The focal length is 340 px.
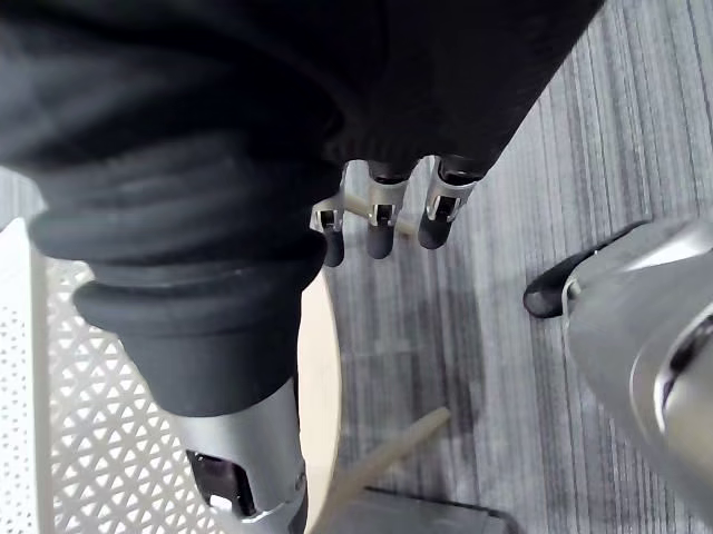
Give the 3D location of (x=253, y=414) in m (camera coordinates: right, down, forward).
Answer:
(-0.017, 0.025, 0.062)

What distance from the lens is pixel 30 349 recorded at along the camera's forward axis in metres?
0.181

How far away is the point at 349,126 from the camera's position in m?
0.066

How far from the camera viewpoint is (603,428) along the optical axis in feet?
1.629

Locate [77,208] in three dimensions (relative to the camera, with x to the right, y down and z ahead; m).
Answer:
(-0.035, -0.009, 0.044)

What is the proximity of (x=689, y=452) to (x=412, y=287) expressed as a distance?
0.492 metres

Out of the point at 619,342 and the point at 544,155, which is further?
the point at 544,155

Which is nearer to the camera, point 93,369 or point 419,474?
point 93,369

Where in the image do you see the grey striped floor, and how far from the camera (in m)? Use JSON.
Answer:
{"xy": [534, 224], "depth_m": 0.545}

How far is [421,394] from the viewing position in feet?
2.067

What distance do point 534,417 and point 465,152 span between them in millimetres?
579

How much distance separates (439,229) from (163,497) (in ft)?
0.820

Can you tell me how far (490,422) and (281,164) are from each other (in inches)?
25.07

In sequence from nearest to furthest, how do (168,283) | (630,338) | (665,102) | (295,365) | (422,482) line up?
(168,283) < (295,365) < (630,338) < (665,102) < (422,482)

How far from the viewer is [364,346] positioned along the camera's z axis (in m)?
0.691

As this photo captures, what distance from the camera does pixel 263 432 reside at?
6.5cm

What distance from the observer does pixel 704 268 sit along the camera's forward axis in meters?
0.177

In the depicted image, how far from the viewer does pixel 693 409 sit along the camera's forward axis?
0.155 m
